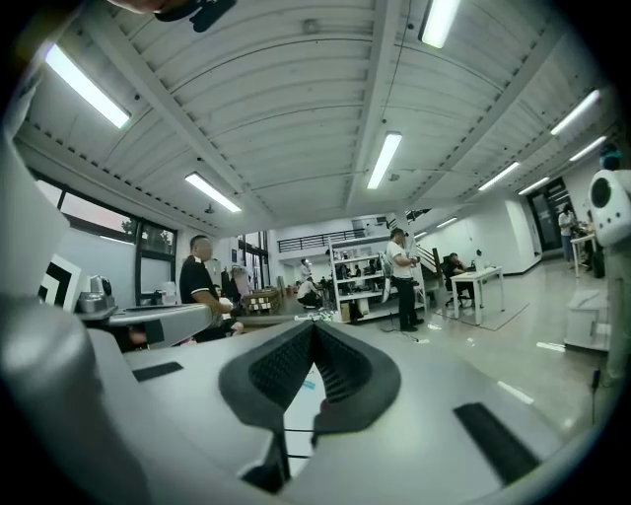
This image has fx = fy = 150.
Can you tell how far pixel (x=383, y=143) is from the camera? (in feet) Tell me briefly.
From the lens, pixel (x=383, y=143) is about 4.7 feet away.

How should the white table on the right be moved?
Lift it from both ends and keep it level rather than dragging it by its legs.

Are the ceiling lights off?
No, they are on.

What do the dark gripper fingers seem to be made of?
They seem to be made of black rubber or flexible plastic.

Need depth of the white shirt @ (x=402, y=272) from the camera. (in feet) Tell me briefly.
Looking through the camera, the white shirt @ (x=402, y=272) is about 7.2 feet away.

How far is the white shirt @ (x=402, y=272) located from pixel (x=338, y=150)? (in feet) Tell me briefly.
Going straight from the white shirt @ (x=402, y=272) to pixel (x=338, y=150) covers 7.0 feet.

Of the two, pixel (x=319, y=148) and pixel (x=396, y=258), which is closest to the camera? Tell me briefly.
Of pixel (x=319, y=148) and pixel (x=396, y=258), the shallower in depth is pixel (x=319, y=148).

